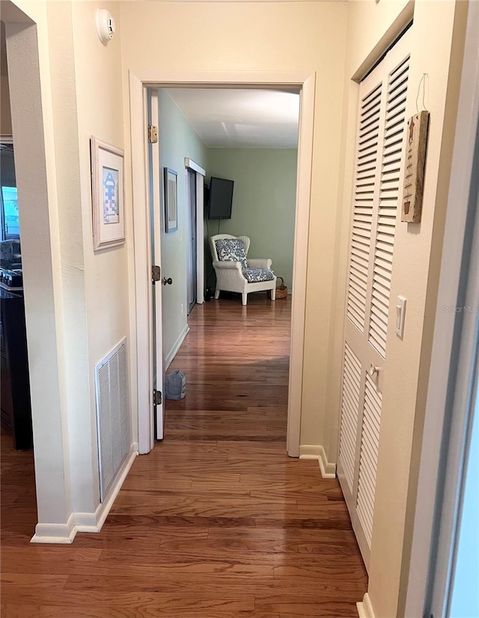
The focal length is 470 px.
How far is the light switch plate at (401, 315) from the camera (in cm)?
135.2
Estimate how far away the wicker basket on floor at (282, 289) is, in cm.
767.6
